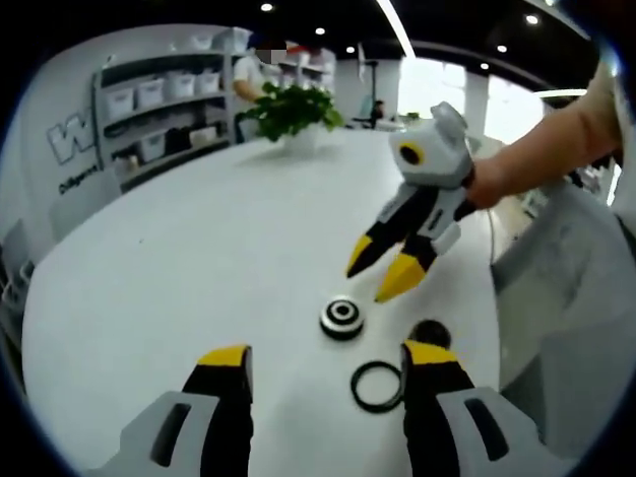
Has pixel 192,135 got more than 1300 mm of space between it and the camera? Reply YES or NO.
YES
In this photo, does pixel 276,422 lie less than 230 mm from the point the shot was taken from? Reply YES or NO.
YES
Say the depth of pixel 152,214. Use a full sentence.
Pixel 152,214 is at a depth of 438 mm.
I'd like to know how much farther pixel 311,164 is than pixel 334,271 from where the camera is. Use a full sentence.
Measured from the camera, pixel 311,164 sits behind pixel 334,271 by 403 mm.
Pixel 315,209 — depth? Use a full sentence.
The photo places pixel 315,209 at a depth of 401 mm.
